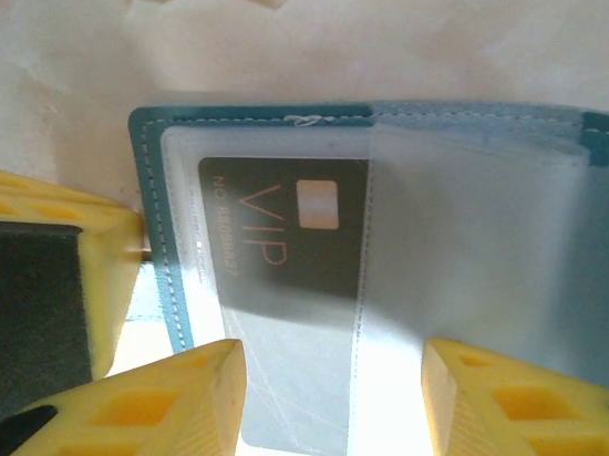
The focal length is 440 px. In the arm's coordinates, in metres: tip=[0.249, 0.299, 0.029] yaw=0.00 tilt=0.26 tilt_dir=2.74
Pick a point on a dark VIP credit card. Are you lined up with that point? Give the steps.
Dark VIP credit card: at (282, 217)
Going straight down, the gripper lands at: (344, 328)
Gap right in the image ≈ -0.014 m
Gap up in the image ≈ 0.028 m
Image right, in the arm's axes = (cos(yaw), sin(yaw)) = (cos(0.00), sin(0.00)) = (1.000, 0.000)
Image up, in the arm's axes = (-sin(yaw), cos(yaw)) = (0.000, 1.000)
Move = gap right × image right + gap up × image up = -0.014 × (1.000, 0.000) + 0.028 × (0.000, 1.000) = (-0.014, 0.028) m
New position = tip + move = (0.249, 0.299) + (-0.014, 0.028) = (0.235, 0.327) m
Length of the move = √((-0.014)² + 0.028²) = 0.031 m
Lined up (within 0.02 m)? 0.031 ≥ 0.02, so no
